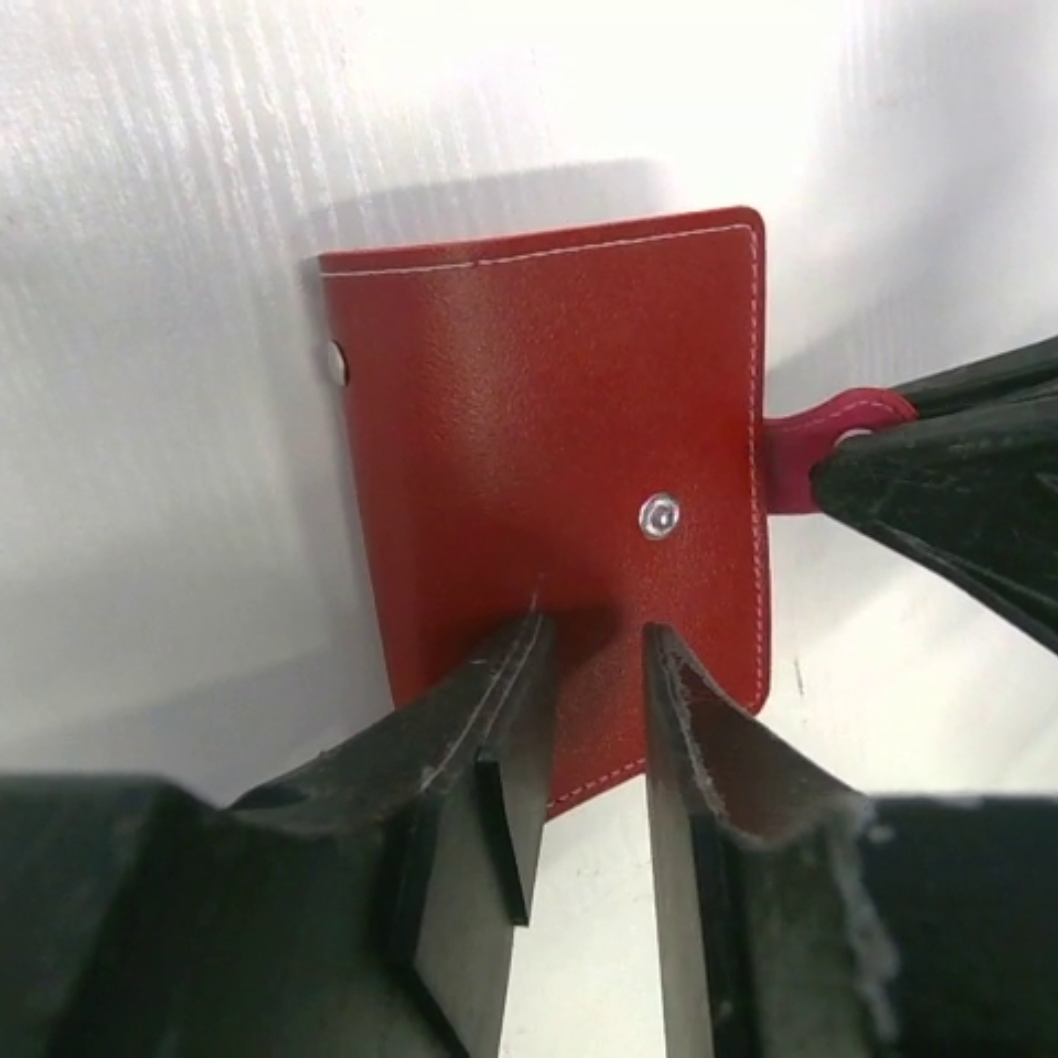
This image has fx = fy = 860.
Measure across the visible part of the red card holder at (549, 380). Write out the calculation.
Actual size ≈ 10.2 cm
Edge pixels: (540, 234), (601, 789)
Size in the image = √((601 − 540)² + (789 − 234)²) = 558 px
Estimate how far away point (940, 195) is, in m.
0.218
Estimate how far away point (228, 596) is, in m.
0.134
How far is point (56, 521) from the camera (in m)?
0.118
